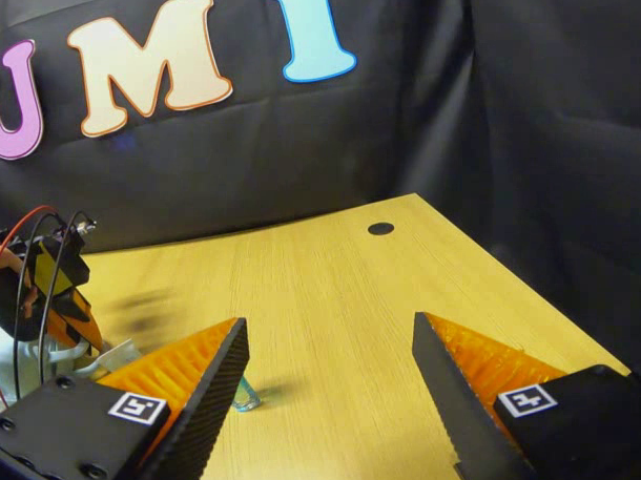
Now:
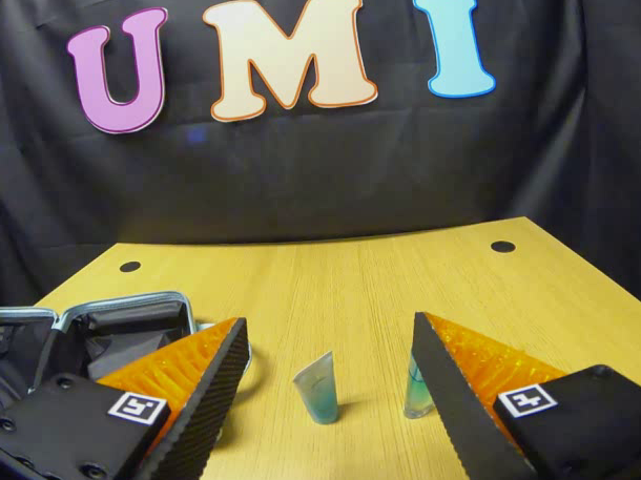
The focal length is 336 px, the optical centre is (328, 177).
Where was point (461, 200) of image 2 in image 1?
[338, 184]
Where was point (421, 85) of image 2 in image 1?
[277, 74]
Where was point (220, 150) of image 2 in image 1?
[98, 163]
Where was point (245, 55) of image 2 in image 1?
[105, 71]
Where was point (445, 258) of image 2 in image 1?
[315, 246]
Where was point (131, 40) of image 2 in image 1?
[11, 72]
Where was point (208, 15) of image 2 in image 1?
[72, 38]
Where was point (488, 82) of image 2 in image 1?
[347, 61]
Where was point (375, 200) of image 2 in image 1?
[246, 194]
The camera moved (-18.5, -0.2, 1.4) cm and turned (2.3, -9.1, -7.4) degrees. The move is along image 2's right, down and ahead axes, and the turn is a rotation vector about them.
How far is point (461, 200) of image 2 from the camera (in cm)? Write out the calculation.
Match in image 1: (338, 184)
Lens distortion: too large to triangulate
Depth by eye ≈ 79.3 cm
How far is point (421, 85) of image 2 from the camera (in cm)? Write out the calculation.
Match in image 1: (277, 74)
Lens distortion: too large to triangulate
Depth by eye ≈ 73.3 cm
